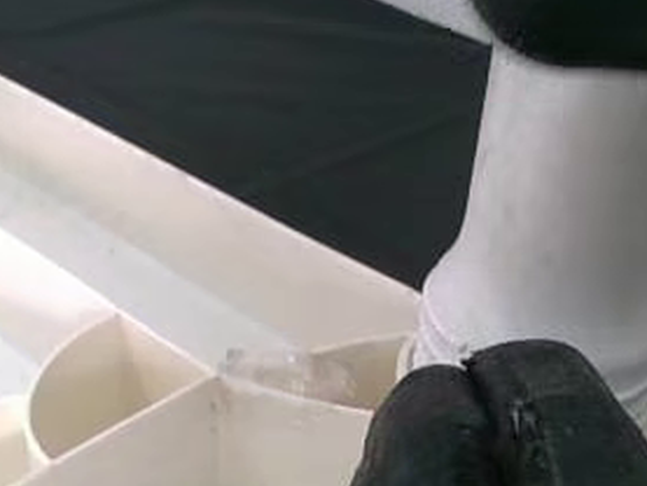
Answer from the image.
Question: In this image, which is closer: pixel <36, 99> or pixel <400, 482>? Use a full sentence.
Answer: Out of pixel <36, 99> and pixel <400, 482>, closest to the camera is pixel <400, 482>.

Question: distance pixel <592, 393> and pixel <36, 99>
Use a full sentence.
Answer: From pixel <592, 393> to pixel <36, 99> it is 10.2 in.

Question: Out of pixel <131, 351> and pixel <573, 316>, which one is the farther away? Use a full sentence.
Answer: Comparing how far pixel <131, 351> and pixel <573, 316> are from the camera, the farther is pixel <131, 351>.

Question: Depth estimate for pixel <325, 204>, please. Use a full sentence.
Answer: Pixel <325, 204> is at a depth of 12.5 in.

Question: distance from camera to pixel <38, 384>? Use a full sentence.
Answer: The camera is separated from pixel <38, 384> by 7.7 in.

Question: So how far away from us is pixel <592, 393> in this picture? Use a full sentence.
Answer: The distance from the camera to pixel <592, 393> is 3.0 in.

